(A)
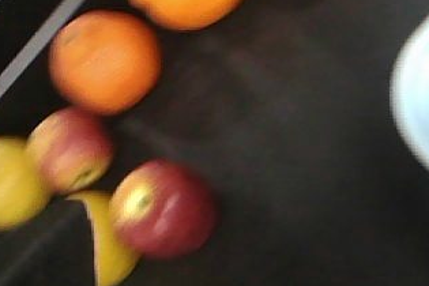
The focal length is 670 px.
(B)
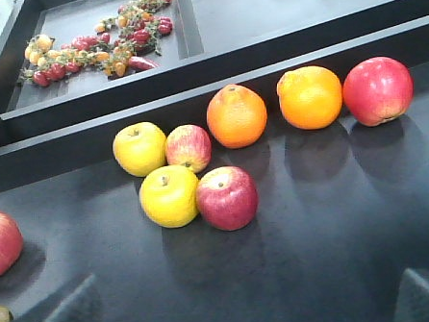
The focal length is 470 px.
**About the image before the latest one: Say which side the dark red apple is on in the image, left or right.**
Left.

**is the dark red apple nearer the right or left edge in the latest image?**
Right.

